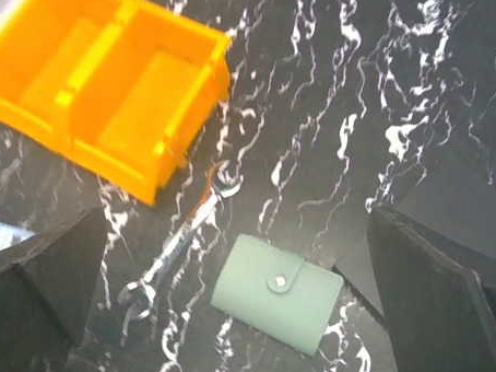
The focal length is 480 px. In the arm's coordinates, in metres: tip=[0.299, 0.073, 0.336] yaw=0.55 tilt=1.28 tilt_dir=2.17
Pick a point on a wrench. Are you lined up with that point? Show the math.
Wrench: pixel (223, 181)
Going straight down, the gripper lands at: (276, 304)
Error right in the image ≈ -0.053 m
Error up in the image ≈ 0.128 m
Image right, in the arm's axes = (cos(yaw), sin(yaw)) = (cos(0.55), sin(0.55)) = (0.853, 0.523)
Image up, in the arm's axes = (-sin(yaw), cos(yaw)) = (-0.523, 0.853)
Move = error right · image right + error up · image up = -0.053 · (0.853, 0.523) + 0.128 · (-0.523, 0.853) = (-0.112, 0.081) m
New position = tip + move = (0.299, 0.073) + (-0.112, 0.081) = (0.187, 0.154) m
Length of the move = √((-0.112)² + 0.081²) = 0.138 m
Lined up (within 0.02 m)? 0.138 ≥ 0.02, so no
